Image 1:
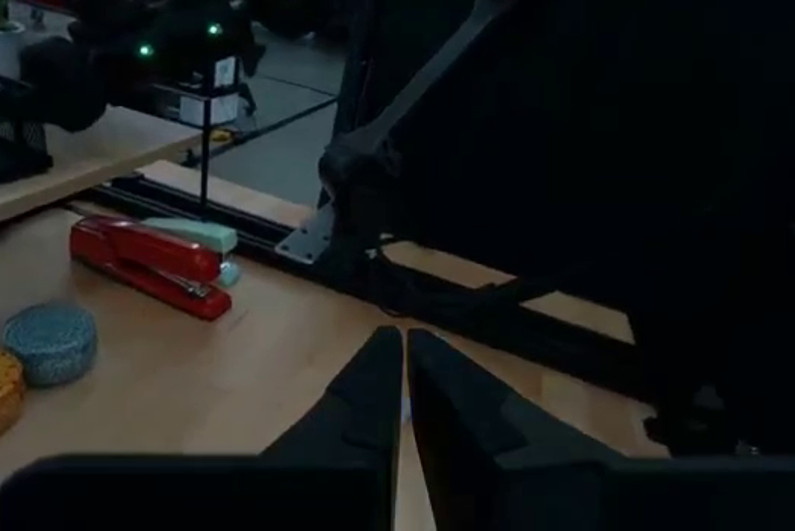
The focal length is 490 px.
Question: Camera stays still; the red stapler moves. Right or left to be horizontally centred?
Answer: right

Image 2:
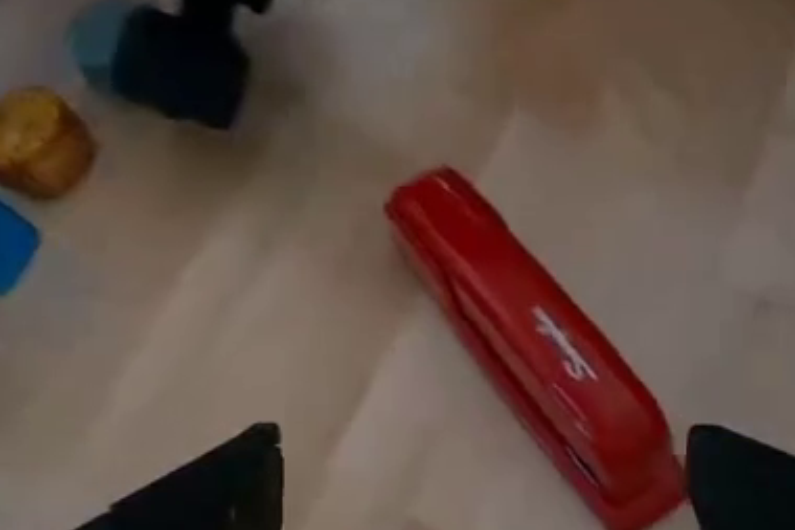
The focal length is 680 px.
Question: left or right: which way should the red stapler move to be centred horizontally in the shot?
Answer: left

